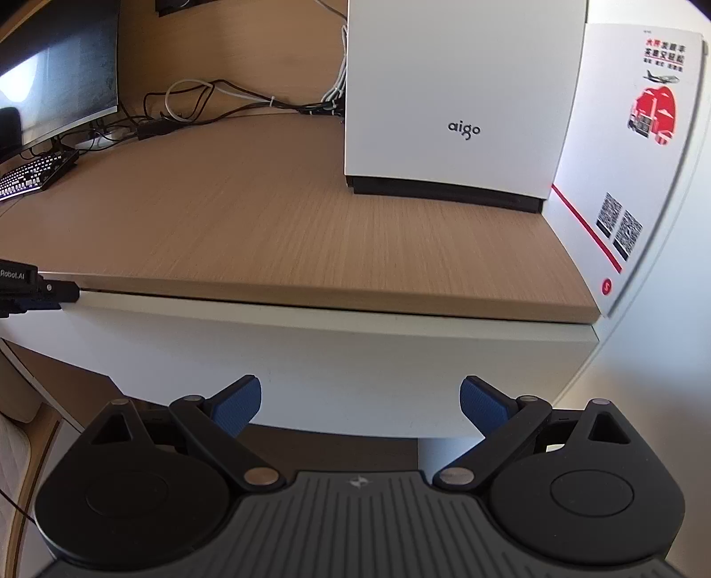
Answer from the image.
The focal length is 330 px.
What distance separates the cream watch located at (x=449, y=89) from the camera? This image doesn't seem to have a cream watch in it.
How far are point (x=608, y=145) and point (x=236, y=253) from each other? 0.303 m
Can you see a white computer case? Reply YES or NO. YES
Say which is more distant from the camera: point (x=87, y=196) or point (x=485, y=483). Point (x=87, y=196)
